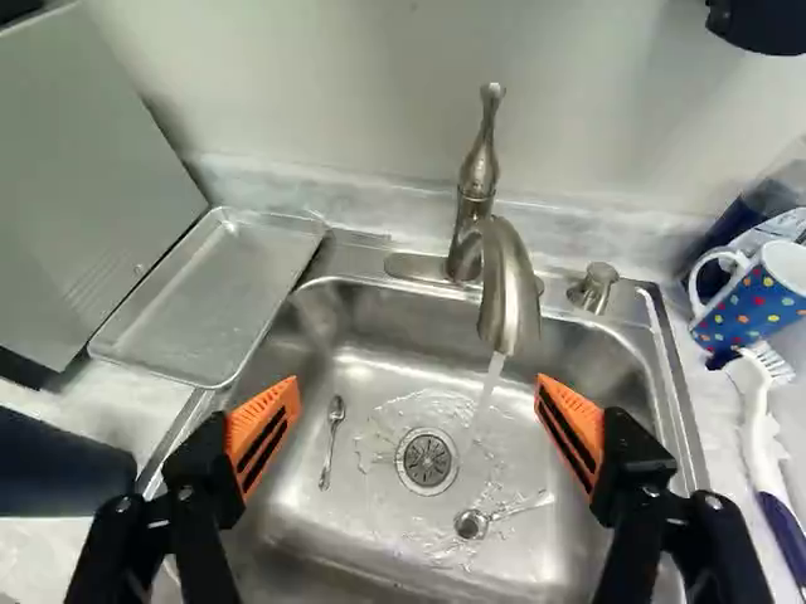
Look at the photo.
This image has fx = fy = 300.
the metal tray at (x=207, y=297) broader than 61 cm
(yes/no) Answer: No.
What's the camera depth reading for the metal tray at (x=207, y=297)? Report lengths in centimeters. Answer: Roughly 47.0 cm from the viewpoint.
Camera distance of the sink at (x=330, y=536)? Report lengths in centimeters. Answer: Somewhere near 47.6 cm.
